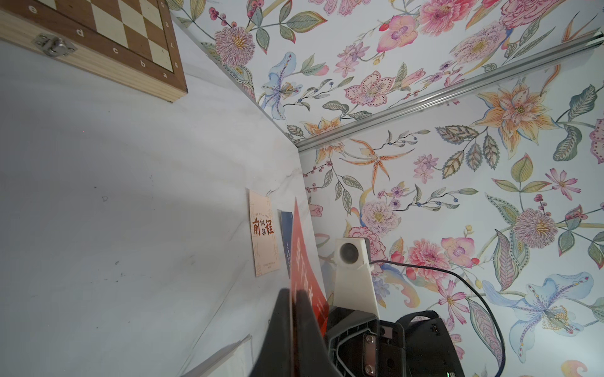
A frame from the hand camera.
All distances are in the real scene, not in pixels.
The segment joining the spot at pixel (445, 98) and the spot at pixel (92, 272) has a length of 939 mm.
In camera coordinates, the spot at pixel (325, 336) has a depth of 159 mm.
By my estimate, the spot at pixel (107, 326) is 161 mm from the camera.
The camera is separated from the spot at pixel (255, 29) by 429 mm.
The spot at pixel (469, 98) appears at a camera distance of 718 mm.
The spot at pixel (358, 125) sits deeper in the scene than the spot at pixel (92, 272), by 651 mm.
